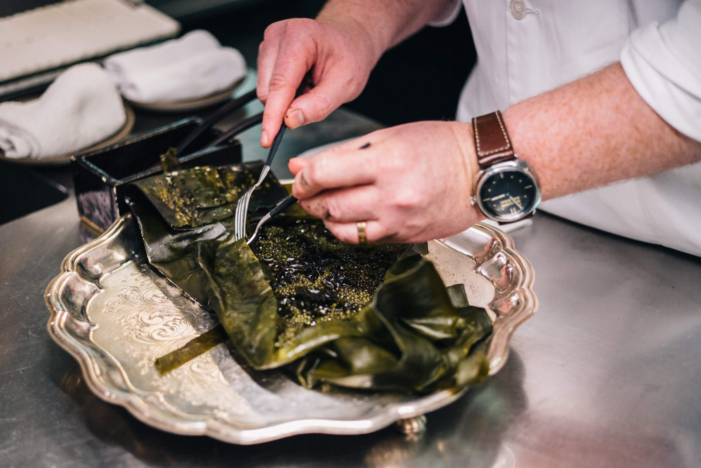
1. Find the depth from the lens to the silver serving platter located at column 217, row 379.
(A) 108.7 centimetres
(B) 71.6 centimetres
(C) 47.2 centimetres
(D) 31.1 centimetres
C
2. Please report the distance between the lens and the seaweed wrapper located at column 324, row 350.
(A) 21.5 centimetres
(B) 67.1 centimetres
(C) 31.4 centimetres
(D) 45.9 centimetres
D
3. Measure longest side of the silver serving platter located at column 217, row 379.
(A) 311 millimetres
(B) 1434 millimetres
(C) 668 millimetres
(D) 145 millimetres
A
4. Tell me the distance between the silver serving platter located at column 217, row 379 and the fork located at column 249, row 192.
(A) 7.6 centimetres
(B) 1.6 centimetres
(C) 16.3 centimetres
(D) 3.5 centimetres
C
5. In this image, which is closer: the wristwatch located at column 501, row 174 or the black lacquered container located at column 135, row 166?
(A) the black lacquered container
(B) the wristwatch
B
